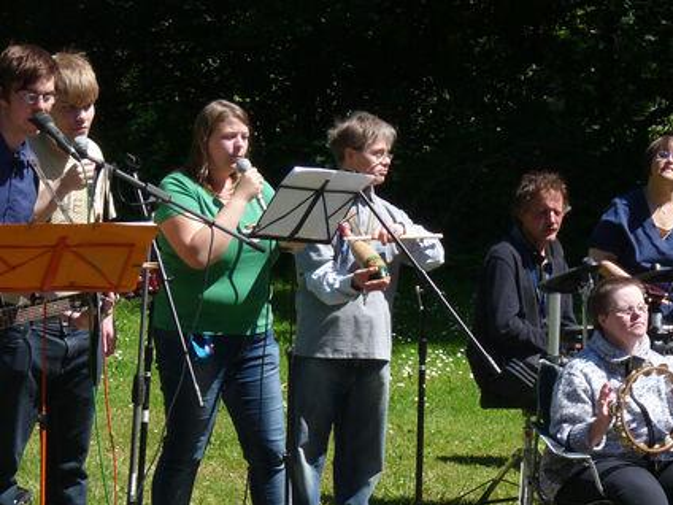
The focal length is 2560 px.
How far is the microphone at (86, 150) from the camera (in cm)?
856.0
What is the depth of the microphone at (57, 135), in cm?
774.1
